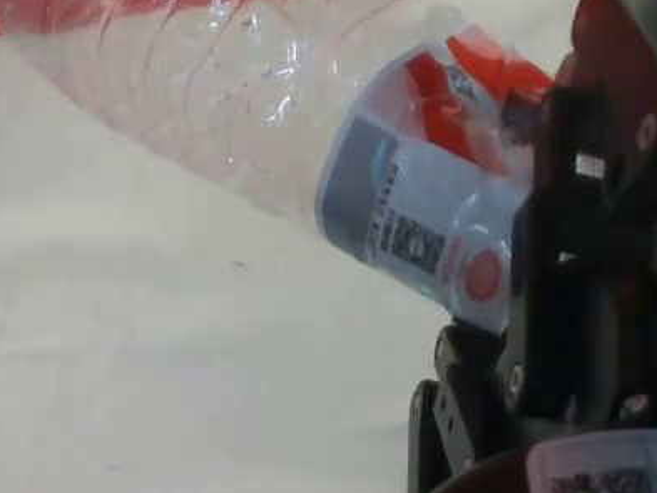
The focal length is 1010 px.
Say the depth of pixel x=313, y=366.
approx. 27 inches
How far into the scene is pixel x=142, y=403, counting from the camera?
approx. 24 inches
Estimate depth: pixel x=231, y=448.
approx. 27 inches
